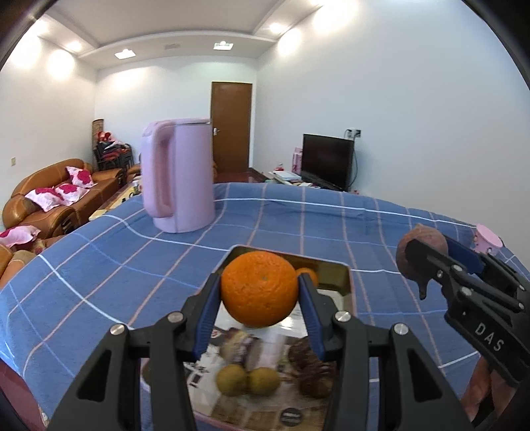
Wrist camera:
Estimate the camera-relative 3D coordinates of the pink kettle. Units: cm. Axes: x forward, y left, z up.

[32.1, 14.1, 9.0]

